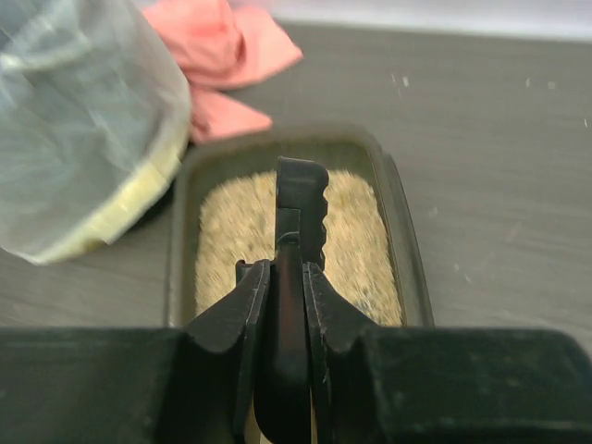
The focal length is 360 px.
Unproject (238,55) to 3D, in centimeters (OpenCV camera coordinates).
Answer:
(-8.1, -26.4, 55.7)

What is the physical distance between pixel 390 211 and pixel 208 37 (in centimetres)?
38.4

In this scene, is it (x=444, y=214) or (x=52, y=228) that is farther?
(x=444, y=214)

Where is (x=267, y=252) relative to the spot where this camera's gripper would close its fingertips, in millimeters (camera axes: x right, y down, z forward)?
(-25, 12, 276)

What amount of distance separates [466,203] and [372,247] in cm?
13.1

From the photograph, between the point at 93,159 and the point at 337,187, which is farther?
the point at 337,187

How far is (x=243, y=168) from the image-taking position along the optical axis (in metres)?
0.460

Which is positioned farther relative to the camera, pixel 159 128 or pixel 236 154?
pixel 236 154

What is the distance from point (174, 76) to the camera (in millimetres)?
443

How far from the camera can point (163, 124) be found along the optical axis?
0.401 m

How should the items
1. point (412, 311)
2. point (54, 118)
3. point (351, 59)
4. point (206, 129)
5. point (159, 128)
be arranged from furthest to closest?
point (351, 59), point (206, 129), point (159, 128), point (412, 311), point (54, 118)

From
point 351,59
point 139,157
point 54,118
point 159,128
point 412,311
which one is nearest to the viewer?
point 54,118

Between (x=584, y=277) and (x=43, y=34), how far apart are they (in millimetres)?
544

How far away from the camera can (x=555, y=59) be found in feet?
1.663

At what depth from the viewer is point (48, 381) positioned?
3.1 centimetres

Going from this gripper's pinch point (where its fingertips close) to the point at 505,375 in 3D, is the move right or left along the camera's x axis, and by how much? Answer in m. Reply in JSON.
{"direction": "right", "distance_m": 0.021}

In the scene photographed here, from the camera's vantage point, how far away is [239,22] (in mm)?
588

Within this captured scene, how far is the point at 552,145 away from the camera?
456 mm

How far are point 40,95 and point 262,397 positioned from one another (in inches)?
11.29

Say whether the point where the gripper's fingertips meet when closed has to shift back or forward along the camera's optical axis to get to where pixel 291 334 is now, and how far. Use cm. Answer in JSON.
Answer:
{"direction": "back", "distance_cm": 5.7}

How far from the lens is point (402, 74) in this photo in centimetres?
53.2

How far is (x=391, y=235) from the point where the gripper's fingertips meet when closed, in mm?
215

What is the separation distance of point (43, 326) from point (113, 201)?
22.6cm

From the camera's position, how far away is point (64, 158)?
304 millimetres

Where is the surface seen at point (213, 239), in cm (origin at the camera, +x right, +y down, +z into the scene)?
(-9.3, 1.5, 43.7)

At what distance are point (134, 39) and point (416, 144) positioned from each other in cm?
35.2

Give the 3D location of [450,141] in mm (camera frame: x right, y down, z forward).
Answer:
(210, -113, 478)
